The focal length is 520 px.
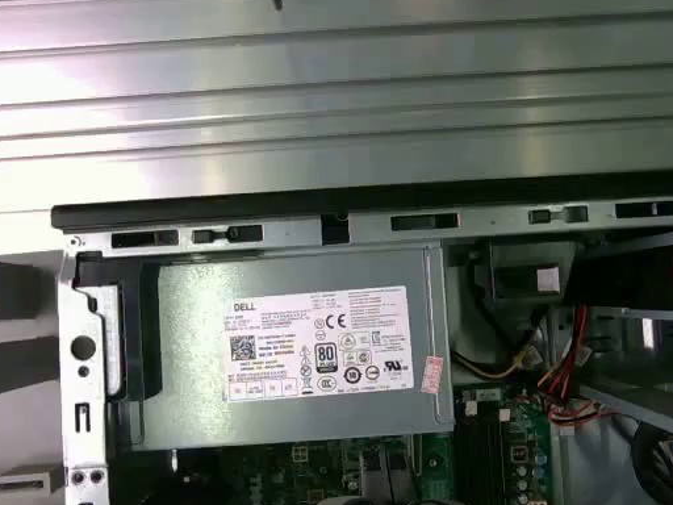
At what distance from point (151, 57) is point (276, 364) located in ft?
0.928

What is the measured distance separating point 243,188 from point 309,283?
18.5cm

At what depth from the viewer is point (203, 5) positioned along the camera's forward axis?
0.393 meters

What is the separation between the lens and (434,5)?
1.284 feet

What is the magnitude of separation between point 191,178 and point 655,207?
29.5 centimetres

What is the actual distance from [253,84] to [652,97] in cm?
29.8

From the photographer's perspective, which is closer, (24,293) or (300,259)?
(300,259)

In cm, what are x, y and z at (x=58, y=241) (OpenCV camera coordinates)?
(-20.2, -0.8, 38.0)

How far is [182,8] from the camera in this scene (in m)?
0.393

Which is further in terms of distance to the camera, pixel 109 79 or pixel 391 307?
pixel 109 79

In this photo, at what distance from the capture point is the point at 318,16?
0.392 m

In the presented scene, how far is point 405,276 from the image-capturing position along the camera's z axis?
215 millimetres

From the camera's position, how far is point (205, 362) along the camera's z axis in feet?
0.701

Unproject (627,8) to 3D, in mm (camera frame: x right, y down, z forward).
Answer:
(219, -183, 390)

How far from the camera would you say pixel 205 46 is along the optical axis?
1.282ft

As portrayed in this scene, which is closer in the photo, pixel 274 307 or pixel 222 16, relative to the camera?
pixel 274 307

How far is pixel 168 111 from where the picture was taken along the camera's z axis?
387 millimetres
